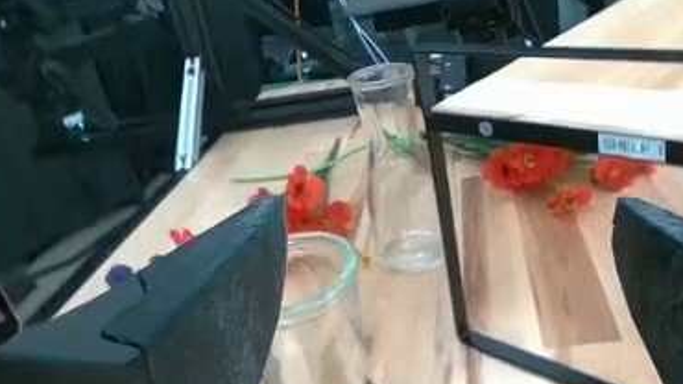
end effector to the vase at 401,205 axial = 29.7 centimetres.
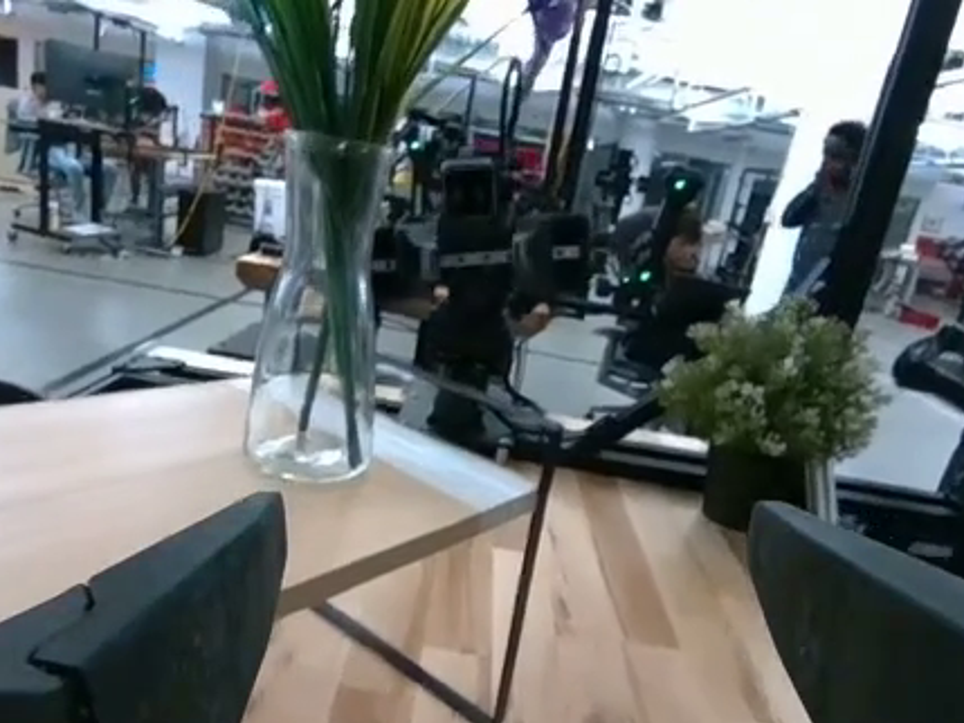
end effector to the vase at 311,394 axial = 19.7 centimetres.
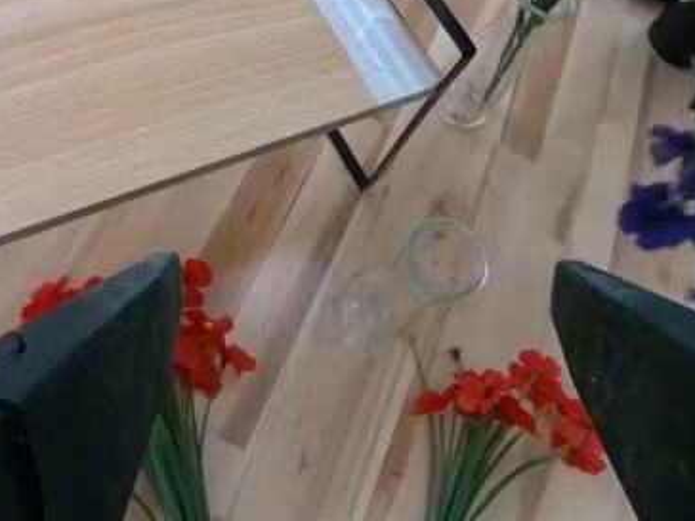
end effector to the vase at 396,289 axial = 31.1 centimetres.
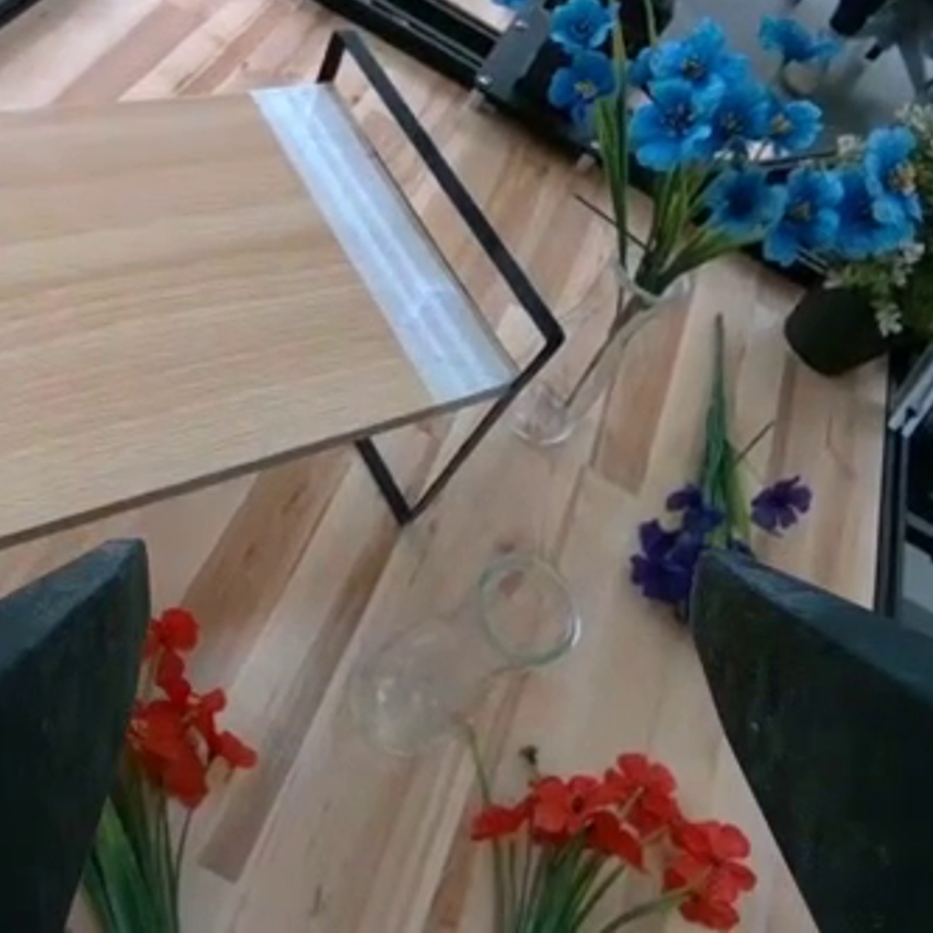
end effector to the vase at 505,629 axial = 22.8 centimetres.
